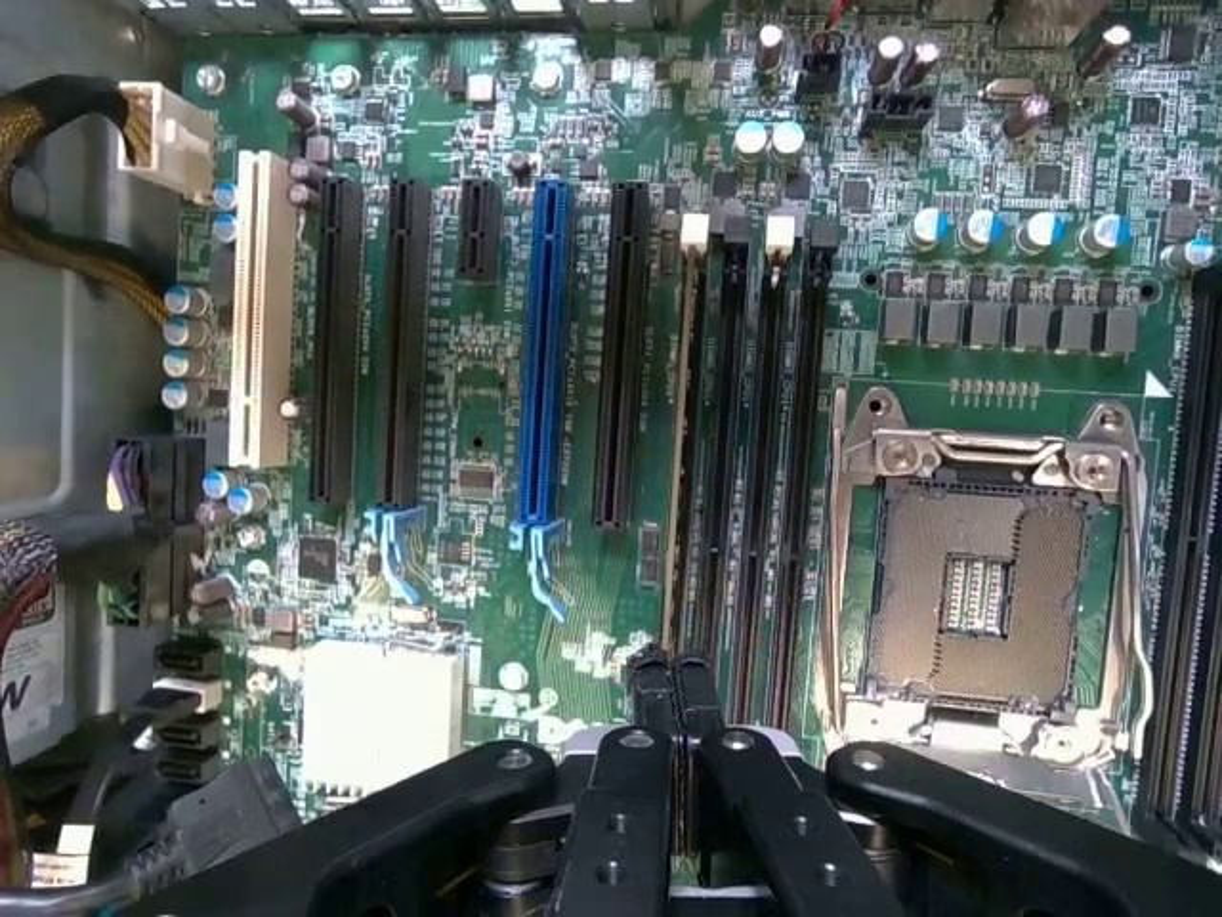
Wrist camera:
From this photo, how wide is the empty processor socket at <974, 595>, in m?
0.049 metres
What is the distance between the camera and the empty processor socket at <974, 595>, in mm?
It's roughly 194 millimetres from the lens.
